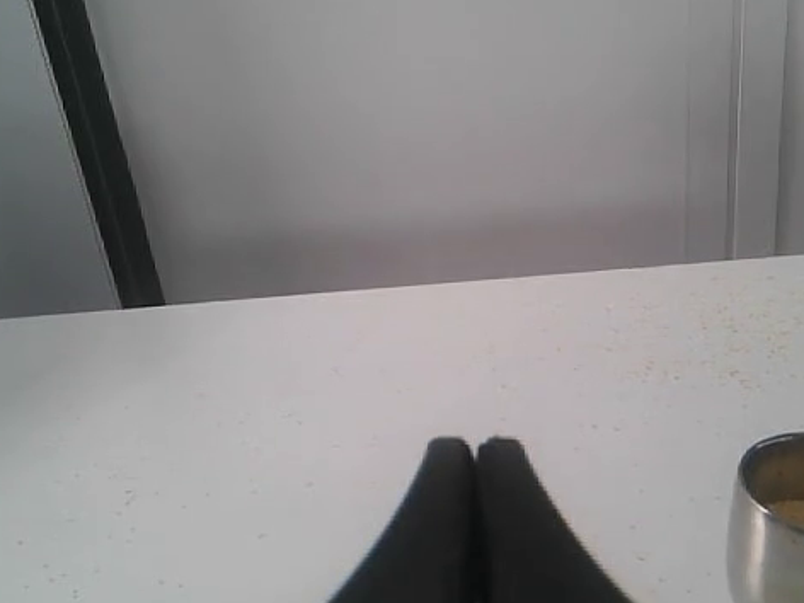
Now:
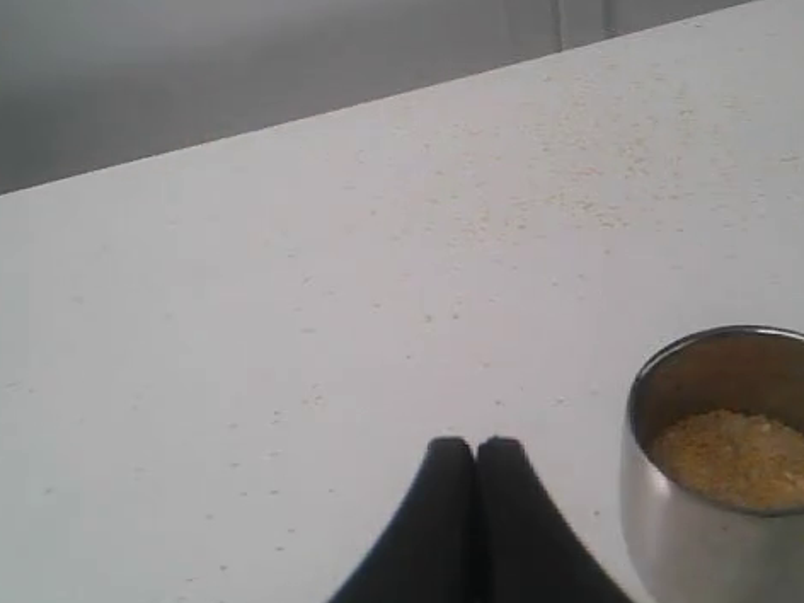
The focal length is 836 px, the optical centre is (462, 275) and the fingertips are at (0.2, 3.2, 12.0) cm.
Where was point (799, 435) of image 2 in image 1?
out of view
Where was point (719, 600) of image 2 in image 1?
out of view
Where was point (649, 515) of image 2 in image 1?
[752, 556]
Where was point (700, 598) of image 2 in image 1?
out of view
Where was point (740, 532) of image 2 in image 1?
out of view
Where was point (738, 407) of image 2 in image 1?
out of view
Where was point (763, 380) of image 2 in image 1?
out of view
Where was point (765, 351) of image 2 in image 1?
out of view
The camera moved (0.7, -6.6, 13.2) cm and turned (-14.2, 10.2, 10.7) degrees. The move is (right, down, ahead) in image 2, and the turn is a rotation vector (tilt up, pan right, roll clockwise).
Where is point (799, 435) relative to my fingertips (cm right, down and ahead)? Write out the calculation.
In image 1: out of view, so can't triangulate
Estimated depth ~ 27.0 cm
Right of the camera = (x - centre x) * depth / focal length = (799 - 462) * 27.0 / 836 = 10.9 cm
Down from the camera = (y - centre y) * depth / focal length = (435 - 275) * 27.0 / 836 = 5.2 cm
From the fingertips = (right, down, depth) - fingertips = (10.9, 5.2, 27.0) - (0.2, 3.2, 12.0) = (10.7, 2.0, 15.0) cm
Between the fingers? no
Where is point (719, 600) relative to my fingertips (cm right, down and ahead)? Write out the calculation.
In image 1: out of view, so can't triangulate
Estimated depth ~ 23.3 cm
Right of the camera = (x - centre x) * depth / focal length = (719 - 462) * 23.3 / 836 = 7.2 cm
Down from the camera = (y - centre y) * depth / focal length = (600 - 275) * 23.3 / 836 = 9.1 cm
From the fingertips = (right, down, depth) - fingertips = (7.2, 9.1, 23.3) - (0.2, 3.2, 12.0) = (7.0, 5.9, 11.3) cm
Between the fingers? no
